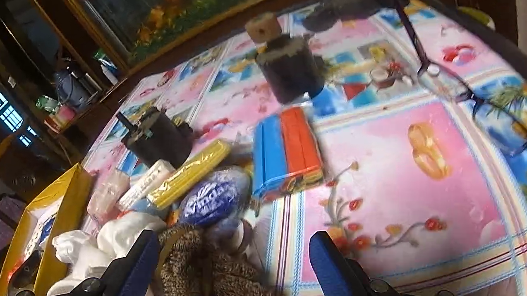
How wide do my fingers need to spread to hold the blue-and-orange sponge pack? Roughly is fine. Somewhere near 5 cm.
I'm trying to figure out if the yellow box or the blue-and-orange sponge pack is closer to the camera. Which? The blue-and-orange sponge pack is closer.
